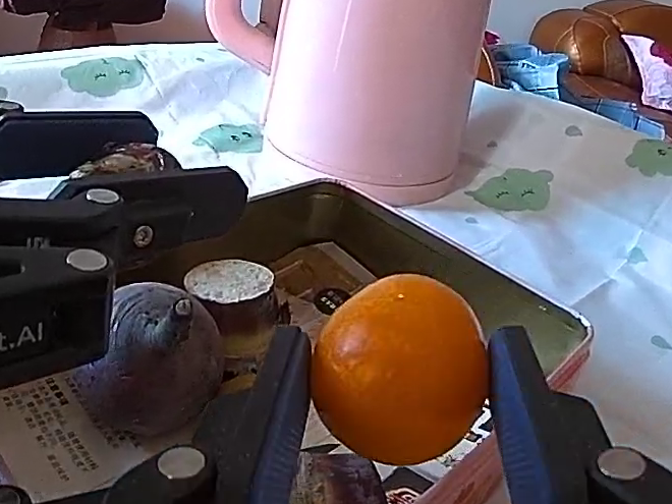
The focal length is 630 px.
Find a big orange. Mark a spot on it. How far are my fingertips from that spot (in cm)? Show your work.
Where the fingertips would meet: pixel (399, 354), depth ≈ 12.9 cm
Big orange: pixel (400, 360), depth ≈ 10.9 cm
Ahead = object depth - fingertip depth = 10.9 - 12.9 = -2.0 cm
Right of the fingertips ≈ 0.0 cm
Down from the fingertips ≈ -0.5 cm
Total distance = √(ahead² + right² + down²) = √((-2.0)² + 0.0² + (-0.5)²) = 2.1 cm
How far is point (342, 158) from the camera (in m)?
0.39
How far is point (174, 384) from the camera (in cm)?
17.5
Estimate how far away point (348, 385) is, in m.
0.11
